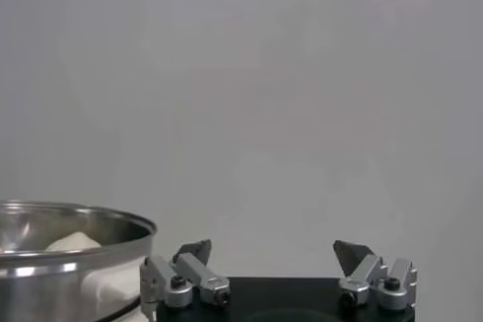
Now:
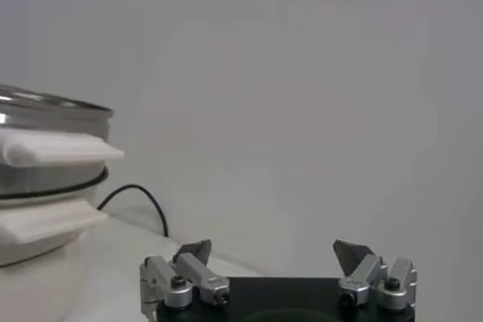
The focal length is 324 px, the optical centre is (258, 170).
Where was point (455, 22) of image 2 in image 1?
[428, 117]
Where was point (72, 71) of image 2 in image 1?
[93, 168]
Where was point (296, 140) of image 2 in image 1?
[305, 221]
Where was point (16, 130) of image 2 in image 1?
[102, 271]
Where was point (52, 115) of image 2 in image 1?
[123, 250]
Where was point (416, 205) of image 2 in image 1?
[419, 274]
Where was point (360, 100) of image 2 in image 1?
[357, 183]
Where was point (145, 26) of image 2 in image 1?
[160, 127]
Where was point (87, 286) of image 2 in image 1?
out of view
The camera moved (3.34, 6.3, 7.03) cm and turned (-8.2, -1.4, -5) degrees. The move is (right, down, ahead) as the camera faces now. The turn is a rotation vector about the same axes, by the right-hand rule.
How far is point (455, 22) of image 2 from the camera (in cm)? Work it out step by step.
Same point in image 1: (428, 117)
Lens distortion: small
Without the rotation = (428, 117) rotated by (8.2, 1.4, 5) degrees = (450, 83)
Parallax in y = 83 - 22 = 61 px
Pixels from centre = 83 - 170 = -87 px
Depth = (focal length · move down - pixels from centre · move ahead) / parallax = (324 · 6.3 - (-87) · 7.03) / 61 = (2041.2 - (-611.61)) / 61 = 2652.81 / 61 = 43.5 cm
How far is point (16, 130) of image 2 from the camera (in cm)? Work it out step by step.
Same point in image 1: (102, 271)
Lens distortion: small
Without the rotation = (102, 271) rotated by (8.2, 1.4, 5) degrees = (110, 208)
Parallax in x = 110 - 16 = 94 px
Pixels from centre = 110 - 258 = -148 px
Depth = (focal length · move right - pixels from centre · move ahead) / parallax = (324 · 3.34 - (-148) · 7.03) / 94 = (1082.16 - (-1040.44)) / 94 = 2122.6 / 94 = 22.6 cm
